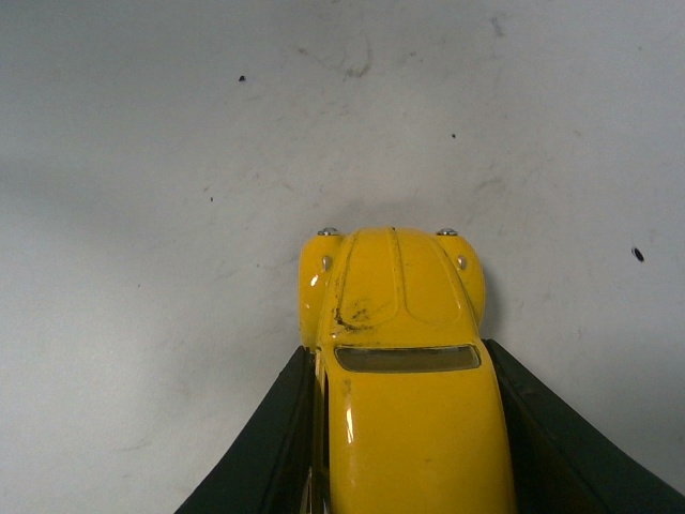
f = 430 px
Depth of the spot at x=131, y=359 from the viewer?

Approximately 4.6 in

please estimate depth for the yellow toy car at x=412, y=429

Approximately 3.0 in

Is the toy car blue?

No, the toy car is yellow.

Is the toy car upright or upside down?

The toy car is upright, with its roof facing the camera.

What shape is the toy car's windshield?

It is a long, narrow rectangle with rounded corners.

